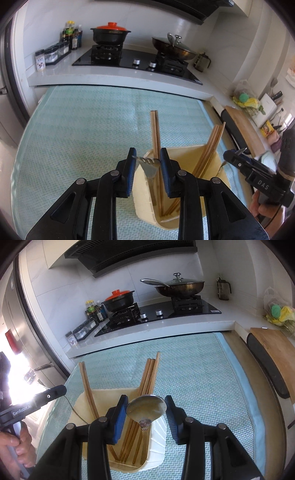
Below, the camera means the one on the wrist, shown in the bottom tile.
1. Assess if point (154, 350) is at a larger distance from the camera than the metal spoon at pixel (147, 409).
Yes
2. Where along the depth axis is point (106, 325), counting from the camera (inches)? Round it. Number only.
29
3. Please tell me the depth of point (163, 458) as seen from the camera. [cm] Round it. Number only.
16
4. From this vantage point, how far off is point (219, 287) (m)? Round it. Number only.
0.57
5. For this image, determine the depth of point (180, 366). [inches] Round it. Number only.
14
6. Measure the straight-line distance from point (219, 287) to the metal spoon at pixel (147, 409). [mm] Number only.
994
